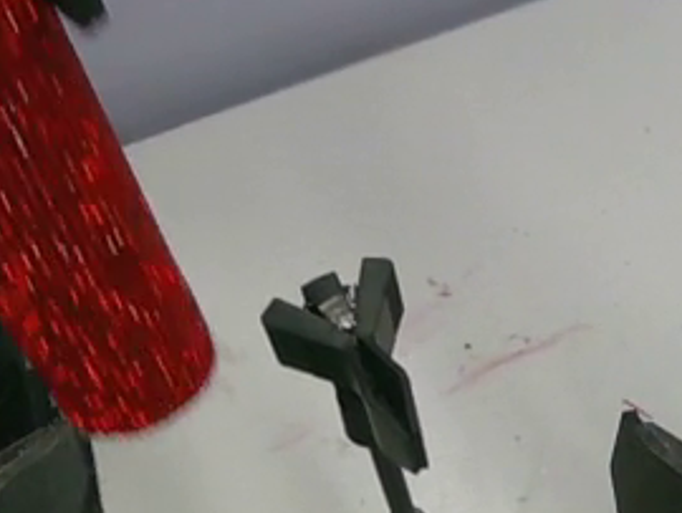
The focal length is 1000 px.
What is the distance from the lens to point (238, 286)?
802 millimetres

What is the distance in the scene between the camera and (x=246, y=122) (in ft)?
3.101

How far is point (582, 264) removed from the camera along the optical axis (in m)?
0.743

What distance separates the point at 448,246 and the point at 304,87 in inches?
10.42

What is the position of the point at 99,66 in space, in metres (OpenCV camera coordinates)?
(-0.224, -0.175, 0.945)

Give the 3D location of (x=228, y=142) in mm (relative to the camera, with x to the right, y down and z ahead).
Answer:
(-103, -104, 932)

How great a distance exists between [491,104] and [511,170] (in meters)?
0.089

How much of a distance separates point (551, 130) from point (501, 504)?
0.361 m

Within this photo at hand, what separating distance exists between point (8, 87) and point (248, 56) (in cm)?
83.0

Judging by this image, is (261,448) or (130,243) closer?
(130,243)

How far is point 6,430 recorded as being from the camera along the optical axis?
2.426ft

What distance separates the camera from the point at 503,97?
89.4cm

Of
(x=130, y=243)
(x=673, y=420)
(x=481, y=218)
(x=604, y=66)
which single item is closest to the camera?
(x=130, y=243)

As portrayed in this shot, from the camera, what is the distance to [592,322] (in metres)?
0.705

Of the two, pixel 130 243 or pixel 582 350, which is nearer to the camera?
pixel 130 243

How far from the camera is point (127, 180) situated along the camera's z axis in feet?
0.654

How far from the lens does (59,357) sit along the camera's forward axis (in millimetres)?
206

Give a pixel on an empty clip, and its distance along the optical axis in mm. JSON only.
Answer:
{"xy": [362, 362], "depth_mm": 333}
